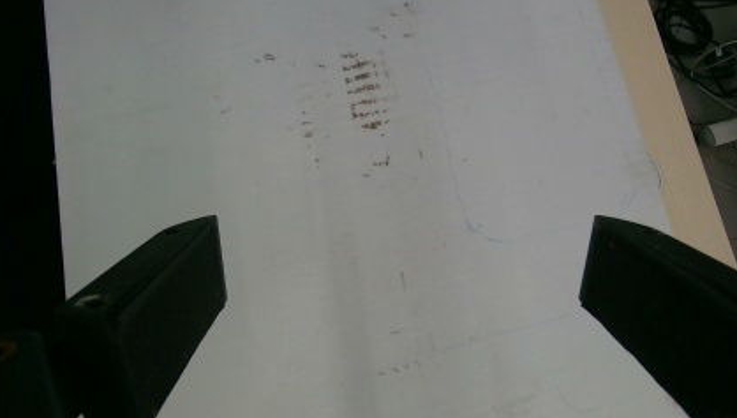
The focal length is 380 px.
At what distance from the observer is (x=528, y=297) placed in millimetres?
321

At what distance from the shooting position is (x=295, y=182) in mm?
304

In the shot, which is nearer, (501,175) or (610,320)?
(610,320)

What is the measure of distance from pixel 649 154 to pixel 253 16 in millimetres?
389

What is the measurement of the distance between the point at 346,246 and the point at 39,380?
0.25 m

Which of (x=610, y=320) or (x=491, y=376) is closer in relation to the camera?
(x=610, y=320)

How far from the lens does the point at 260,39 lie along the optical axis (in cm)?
32.0

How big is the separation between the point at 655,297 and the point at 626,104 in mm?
377

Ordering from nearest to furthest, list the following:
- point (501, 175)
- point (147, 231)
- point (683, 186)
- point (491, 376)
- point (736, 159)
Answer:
1. point (147, 231)
2. point (491, 376)
3. point (501, 175)
4. point (683, 186)
5. point (736, 159)

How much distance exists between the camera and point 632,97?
37.7 centimetres

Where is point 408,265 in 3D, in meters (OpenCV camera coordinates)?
(0.032, 0.045, 0.308)

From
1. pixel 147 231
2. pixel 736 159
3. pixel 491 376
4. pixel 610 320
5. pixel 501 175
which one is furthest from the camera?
pixel 736 159

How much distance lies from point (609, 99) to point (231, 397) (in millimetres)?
421

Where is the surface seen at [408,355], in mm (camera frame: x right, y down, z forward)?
(31, 113, 296)

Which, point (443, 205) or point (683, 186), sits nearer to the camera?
point (443, 205)

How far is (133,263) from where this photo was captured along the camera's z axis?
72 mm

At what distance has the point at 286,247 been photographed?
29.5 centimetres

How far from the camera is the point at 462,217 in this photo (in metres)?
0.32

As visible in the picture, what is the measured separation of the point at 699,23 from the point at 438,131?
1.46 metres

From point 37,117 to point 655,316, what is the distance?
0.41 meters

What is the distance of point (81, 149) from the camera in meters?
0.28

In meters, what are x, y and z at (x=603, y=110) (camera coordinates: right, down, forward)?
(0.227, -0.095, 0.368)

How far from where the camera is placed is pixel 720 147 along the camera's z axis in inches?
47.87
